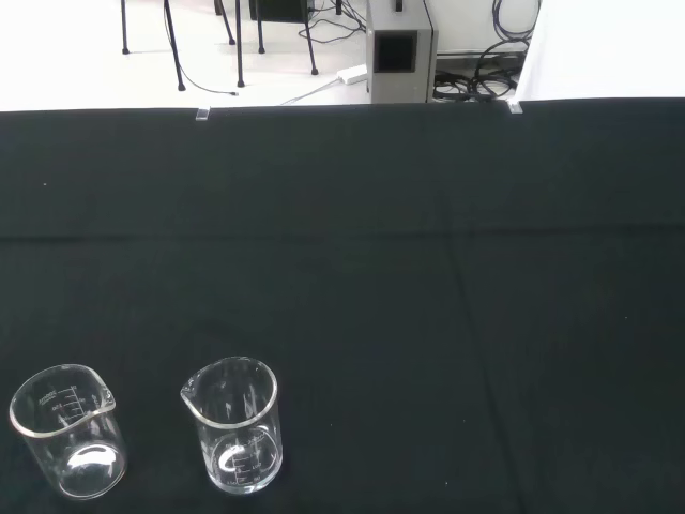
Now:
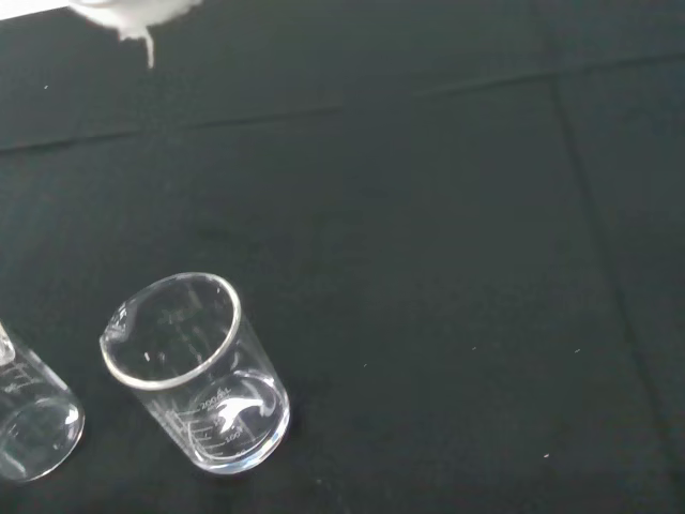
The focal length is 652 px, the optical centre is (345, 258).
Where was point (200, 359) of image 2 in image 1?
[230, 416]
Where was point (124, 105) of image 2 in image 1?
[123, 213]
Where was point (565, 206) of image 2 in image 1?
[457, 327]
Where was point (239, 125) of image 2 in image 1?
[223, 242]
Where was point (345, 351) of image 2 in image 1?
[317, 416]
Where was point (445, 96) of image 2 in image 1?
[377, 239]
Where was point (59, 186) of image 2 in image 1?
[75, 276]
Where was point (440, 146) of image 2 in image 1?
[374, 275]
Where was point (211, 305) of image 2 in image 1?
[248, 380]
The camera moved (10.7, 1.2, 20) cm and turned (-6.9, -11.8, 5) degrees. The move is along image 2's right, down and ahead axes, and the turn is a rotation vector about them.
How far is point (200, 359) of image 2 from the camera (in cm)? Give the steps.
Same point in image 1: (230, 416)
Lens distortion: small
With the camera's turn undone = (230, 416) rotated by (6.9, 11.8, -5) degrees = (377, 336)
Parallax in x = 377 - 200 = 177 px
Pixels from centre = 377 - 345 = 32 px
Depth = (focal length × move right - pixels from centre × move ahead) / parallax = (652 × 10.7 - 32 × 20) / 177 = (6976.4 - 640) / 177 = 6336.4 / 177 = 35.8 cm
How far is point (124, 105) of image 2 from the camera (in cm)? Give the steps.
Same point in image 1: (123, 213)
Lens distortion: small
With the camera's turn undone = (123, 213) rotated by (6.9, 11.8, -5) degrees = (257, 150)
Parallax in x = 257 - 124 = 133 px
Pixels from centre = 257 - 345 = -88 px
Depth = (focal length × move right - pixels from centre × move ahead) / parallax = (652 × 10.7 - (-88) × 20) / 133 = (6976.4 - (-1760)) / 133 = 8736.4 / 133 = 65.7 cm
